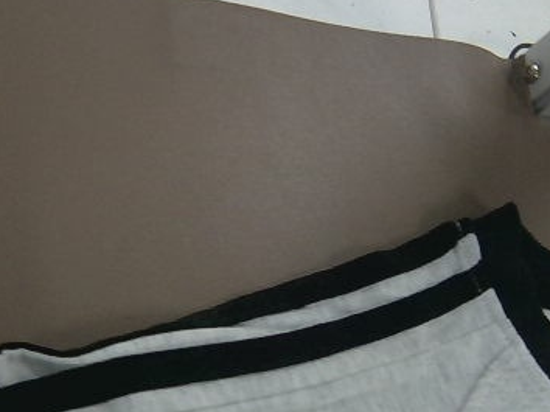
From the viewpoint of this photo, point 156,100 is 26.5 centimetres away.
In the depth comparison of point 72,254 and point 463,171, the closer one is point 72,254.
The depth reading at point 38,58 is 25.4 centimetres.
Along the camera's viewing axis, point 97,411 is 20.6 centimetres out.
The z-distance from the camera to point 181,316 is 23.1 centimetres.
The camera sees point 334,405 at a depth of 23.5 centimetres.
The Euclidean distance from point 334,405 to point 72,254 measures 9.8 centimetres.
